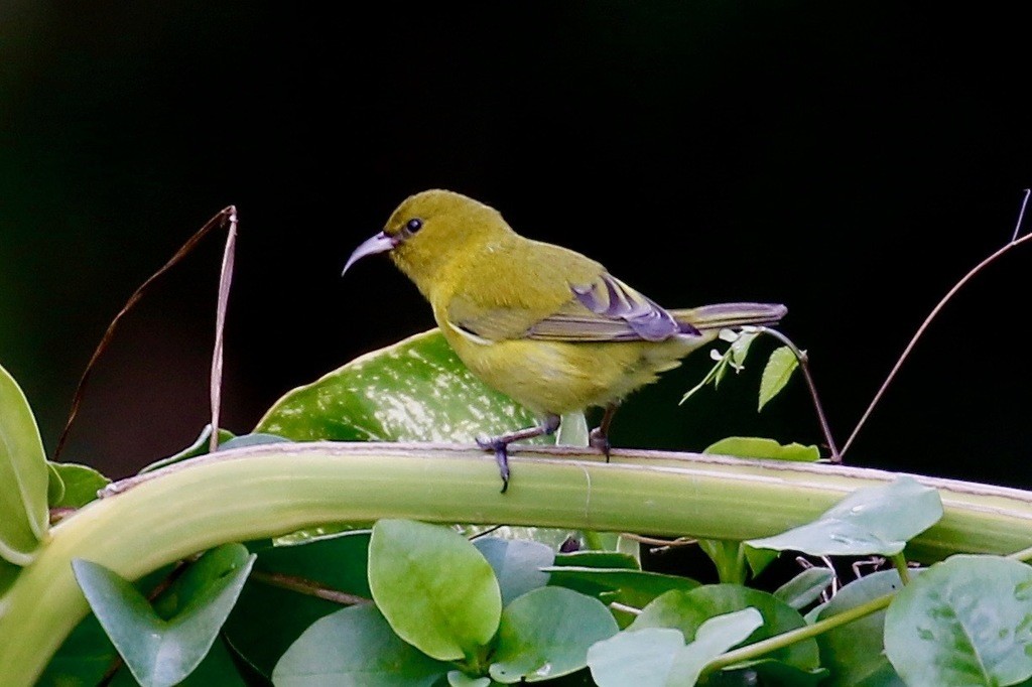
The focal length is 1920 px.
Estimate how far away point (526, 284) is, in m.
0.51
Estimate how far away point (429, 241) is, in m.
0.55
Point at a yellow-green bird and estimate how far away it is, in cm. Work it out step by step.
Pixel: (542, 312)
Edges: (366, 242), (669, 369)
Size in pixels = √((669 − 366)² + (369 − 242)²) = 329 px
Actual size ≈ 8.5 cm
Distance from the camera = focal length × actual size / size in pixels = 1920 × 8.5 / 329 = 49.6 cm
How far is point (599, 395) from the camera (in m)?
0.47
